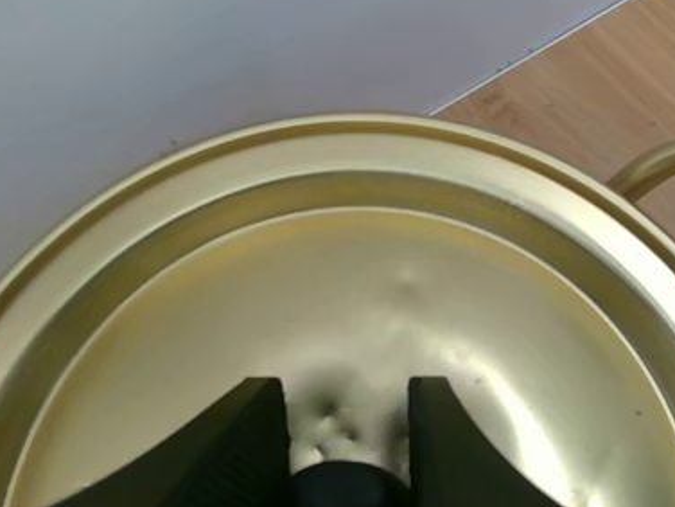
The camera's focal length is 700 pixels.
> What's the camera's distance to pixel x=27, y=63?
about 136 mm
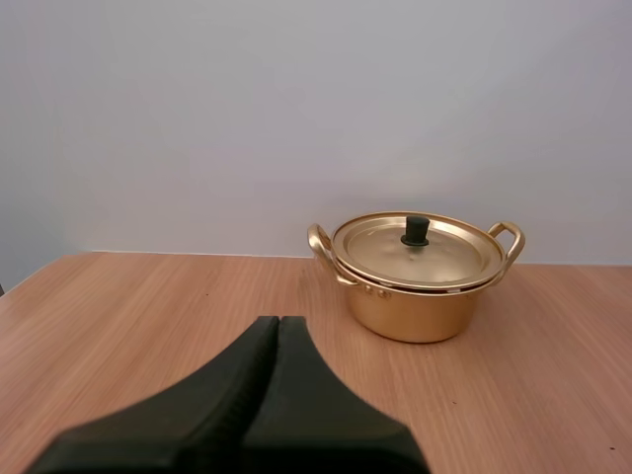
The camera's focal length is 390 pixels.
> What's the camera's distance to pixel x=139, y=251?
about 525 mm
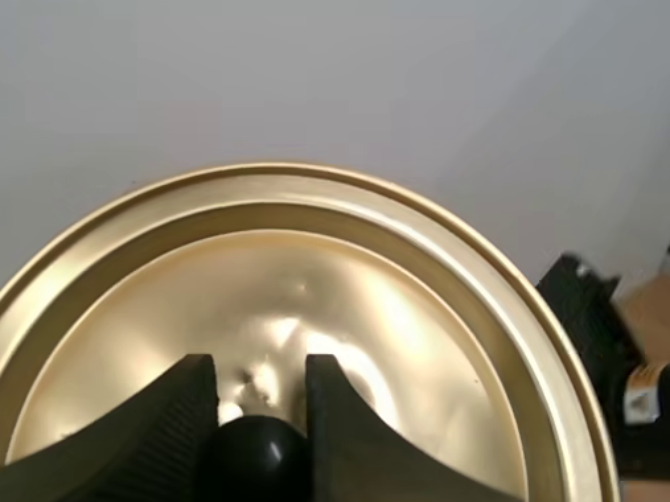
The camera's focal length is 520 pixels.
> What's the camera's distance to pixel x=439, y=345?
about 146 mm
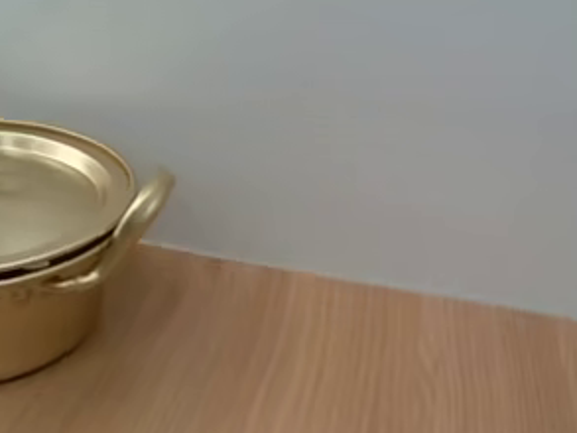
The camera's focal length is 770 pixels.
> What's the camera's distance to pixel x=81, y=376?
about 374 mm
